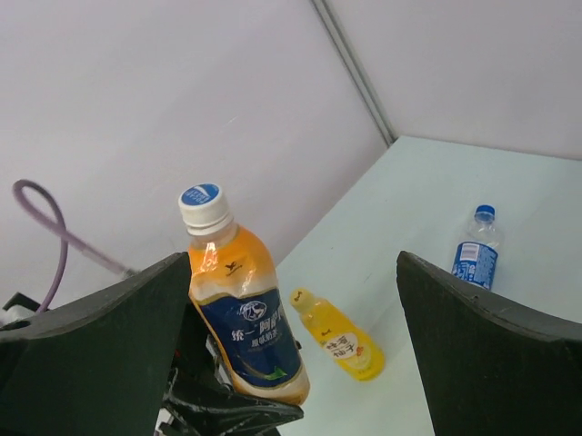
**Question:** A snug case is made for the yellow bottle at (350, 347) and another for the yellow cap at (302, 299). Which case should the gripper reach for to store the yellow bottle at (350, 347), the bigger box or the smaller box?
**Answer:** the bigger box

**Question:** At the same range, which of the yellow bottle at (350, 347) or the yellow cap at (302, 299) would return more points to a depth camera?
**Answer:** the yellow bottle

